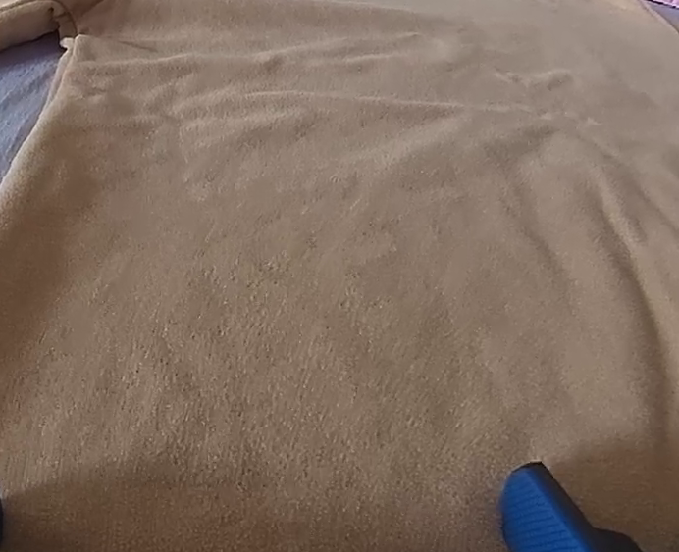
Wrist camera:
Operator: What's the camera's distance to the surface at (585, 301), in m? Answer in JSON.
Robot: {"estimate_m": 0.165}
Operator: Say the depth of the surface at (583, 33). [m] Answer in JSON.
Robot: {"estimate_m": 0.349}
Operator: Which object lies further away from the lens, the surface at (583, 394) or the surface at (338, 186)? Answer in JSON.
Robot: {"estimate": "surface at (338, 186)"}
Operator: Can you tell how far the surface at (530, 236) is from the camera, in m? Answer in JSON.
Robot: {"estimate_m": 0.184}
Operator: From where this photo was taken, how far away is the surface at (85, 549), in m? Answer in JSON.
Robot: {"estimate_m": 0.098}
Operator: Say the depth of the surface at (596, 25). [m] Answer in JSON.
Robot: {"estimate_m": 0.369}
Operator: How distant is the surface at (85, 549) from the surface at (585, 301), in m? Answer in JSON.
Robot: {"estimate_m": 0.143}
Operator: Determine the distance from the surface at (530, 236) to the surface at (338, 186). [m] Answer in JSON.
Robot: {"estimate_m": 0.063}
